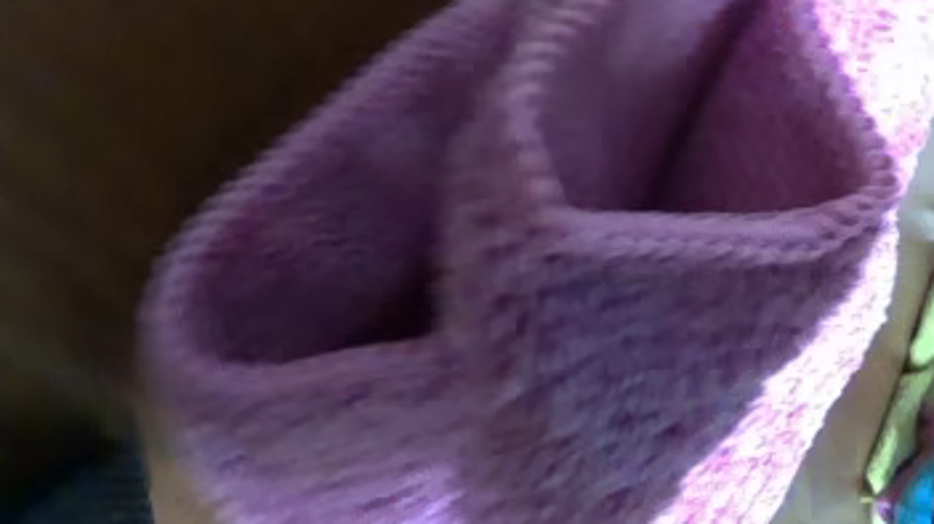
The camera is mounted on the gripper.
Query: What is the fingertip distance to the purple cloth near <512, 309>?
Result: about 3.0 cm
